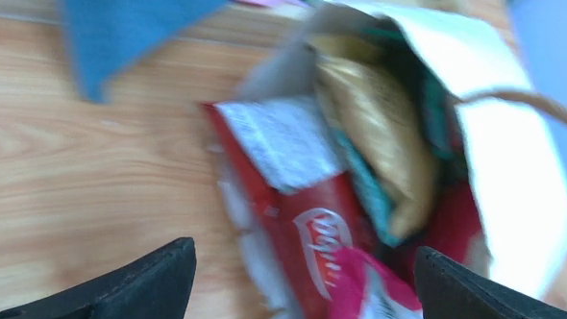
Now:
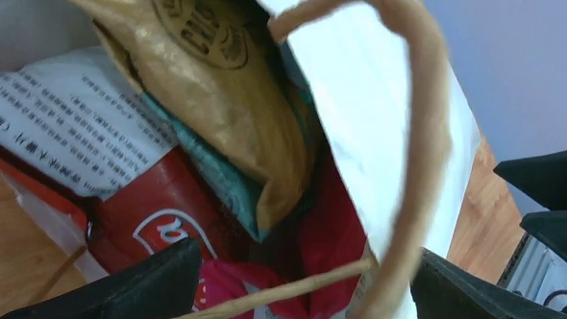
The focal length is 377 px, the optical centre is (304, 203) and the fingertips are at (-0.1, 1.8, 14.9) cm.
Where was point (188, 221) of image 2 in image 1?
[339, 221]
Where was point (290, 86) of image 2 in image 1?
[429, 145]
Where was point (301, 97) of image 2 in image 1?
[435, 153]
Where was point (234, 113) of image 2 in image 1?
[397, 152]
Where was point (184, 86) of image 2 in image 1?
[373, 129]
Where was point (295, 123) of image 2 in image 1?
[431, 168]
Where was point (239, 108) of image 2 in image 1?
[402, 149]
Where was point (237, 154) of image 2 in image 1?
[392, 178]
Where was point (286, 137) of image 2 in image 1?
[425, 176]
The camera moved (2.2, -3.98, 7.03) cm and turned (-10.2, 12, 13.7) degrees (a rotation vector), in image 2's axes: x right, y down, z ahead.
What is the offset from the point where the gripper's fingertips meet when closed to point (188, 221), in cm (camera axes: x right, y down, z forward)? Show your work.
In image 1: (339, 221)
Lens distortion: small
Corrected for the turn = (339, 221) rotated by (10.2, -12, -13.7) degrees = (255, 155)
Shift in x = 255 - 188 = 67 px
Pixels from centre = 255 - 304 = -49 px
Depth = (focal length * move right - pixels from centre * move ahead) / shift = (377 * 2.2 - (-49) * 7.03) / 67 = (829.4 - (-344.47)) / 67 = 1173.87 / 67 = 17.5 cm
Right of the camera = (x - centre x) * depth / focal length = (188 - 304) * 17.5 / 377 = -5.4 cm
Down from the camera = (y - centre y) * depth / focal length = (221 - 203) * 17.5 / 377 = 0.8 cm
From the fingertips = (right, down, depth) - fingertips = (-5.4, 0.8, 17.5) - (-0.1, 1.8, 14.9) = (-5.3, -1.0, 2.6) cm
Between the fingers? no
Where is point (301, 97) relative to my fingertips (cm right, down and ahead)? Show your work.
In image 1: (435, 153)
Lens distortion: small
Corrected for the turn = (435, 153) rotated by (10.2, -12, -13.7) degrees = (333, 66)
Shift in x = 333 - 301 = 32 px
Pixels from centre = 333 - 304 = 29 px
Depth = (focal length * move right - pixels from centre * move ahead) / shift = (377 * 2.2 - 29 * 7.03) / 32 = (829.4 - 203.87) / 32 = 625.53 / 32 = 19.5 cm
Right of the camera = (x - centre x) * depth / focal length = (301 - 304) * 19.5 / 377 = -0.2 cm
Down from the camera = (y - centre y) * depth / focal length = (97 - 203) * 19.5 / 377 = -5.5 cm
From the fingertips = (right, down, depth) - fingertips = (-0.2, -5.5, 19.5) - (-0.1, 1.8, 14.9) = (-0.1, -7.3, 4.6) cm
Between the fingers? no
